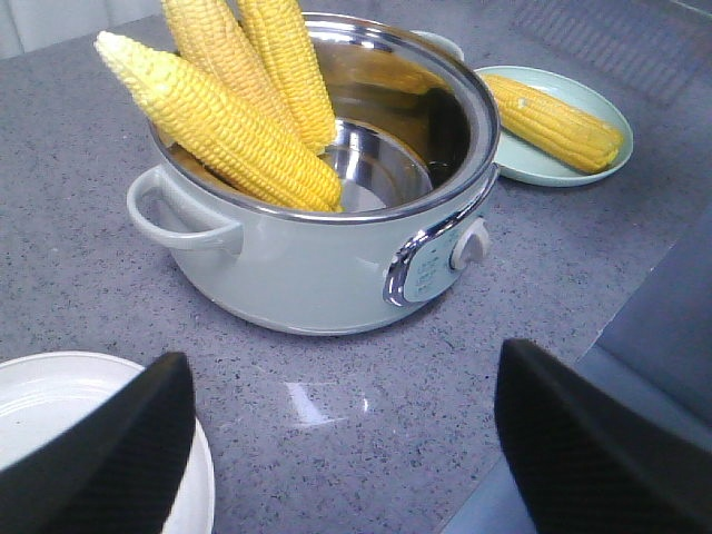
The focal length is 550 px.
Image-frame vertical shift to point the gripper at the corn at <216, 125>	up
